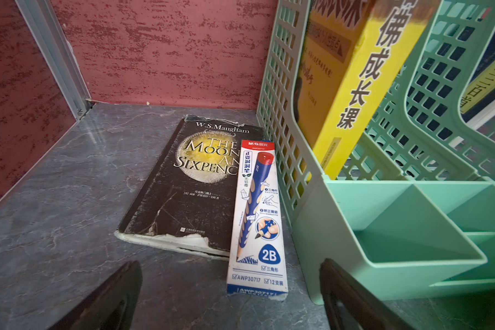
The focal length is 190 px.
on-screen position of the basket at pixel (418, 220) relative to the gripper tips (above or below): above
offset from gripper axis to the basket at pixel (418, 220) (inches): right 6.2 and down 0.8
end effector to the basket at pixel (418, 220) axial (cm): 5.5
